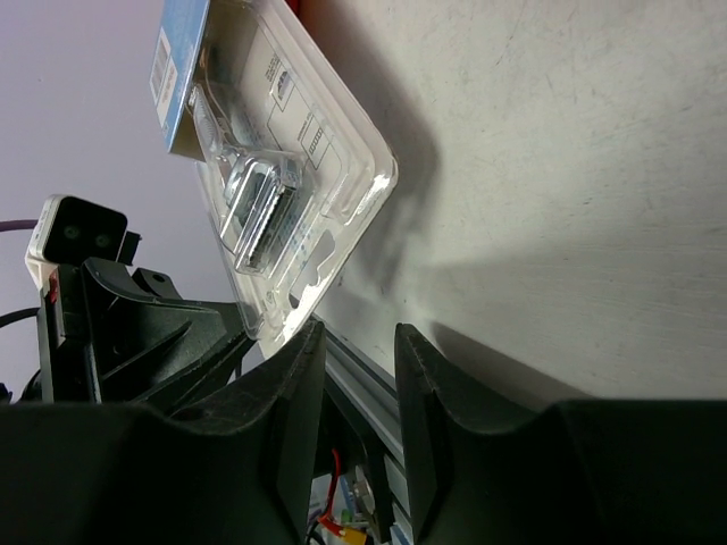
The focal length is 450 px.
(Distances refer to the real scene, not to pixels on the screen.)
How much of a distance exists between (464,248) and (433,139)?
3.2cm

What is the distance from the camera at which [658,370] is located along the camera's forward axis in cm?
7.1

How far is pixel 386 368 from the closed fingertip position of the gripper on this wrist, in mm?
65

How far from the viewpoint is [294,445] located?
0.090 meters

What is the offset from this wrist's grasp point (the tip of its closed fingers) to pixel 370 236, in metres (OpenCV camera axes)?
(0.007, -0.033, 0.043)

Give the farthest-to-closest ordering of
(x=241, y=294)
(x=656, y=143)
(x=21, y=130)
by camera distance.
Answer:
(x=21, y=130)
(x=241, y=294)
(x=656, y=143)

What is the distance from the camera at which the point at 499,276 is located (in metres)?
0.108

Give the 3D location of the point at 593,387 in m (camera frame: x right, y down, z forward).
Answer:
(0.045, 0.022, 0.085)

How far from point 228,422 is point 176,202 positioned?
0.567 meters

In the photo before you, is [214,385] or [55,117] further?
[55,117]

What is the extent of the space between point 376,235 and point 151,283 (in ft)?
0.485

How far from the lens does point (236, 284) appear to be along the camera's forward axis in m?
0.201

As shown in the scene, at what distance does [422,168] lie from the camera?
0.441 ft

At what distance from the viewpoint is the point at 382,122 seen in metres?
0.156

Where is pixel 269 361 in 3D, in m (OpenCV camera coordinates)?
(-0.022, 0.022, 0.107)

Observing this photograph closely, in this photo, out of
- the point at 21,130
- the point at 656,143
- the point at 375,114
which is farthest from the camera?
the point at 21,130

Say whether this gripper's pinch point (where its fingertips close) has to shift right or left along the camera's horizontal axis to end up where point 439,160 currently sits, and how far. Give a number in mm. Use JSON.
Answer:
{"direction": "right", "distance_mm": 24}

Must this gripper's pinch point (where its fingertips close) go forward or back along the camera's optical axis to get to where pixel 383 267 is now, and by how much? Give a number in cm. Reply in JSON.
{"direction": "forward", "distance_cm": 3.6}

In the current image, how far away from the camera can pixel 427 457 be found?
7.1cm

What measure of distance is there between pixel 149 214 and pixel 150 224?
0.013m

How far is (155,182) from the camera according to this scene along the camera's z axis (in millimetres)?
568

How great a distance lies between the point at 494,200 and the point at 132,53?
599mm

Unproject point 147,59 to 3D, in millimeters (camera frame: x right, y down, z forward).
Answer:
(-267, -264, 552)

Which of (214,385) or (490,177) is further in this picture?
(214,385)

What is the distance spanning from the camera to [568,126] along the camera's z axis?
0.078 m

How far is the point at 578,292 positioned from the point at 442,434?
42mm

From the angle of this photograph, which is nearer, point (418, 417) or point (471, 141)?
point (418, 417)
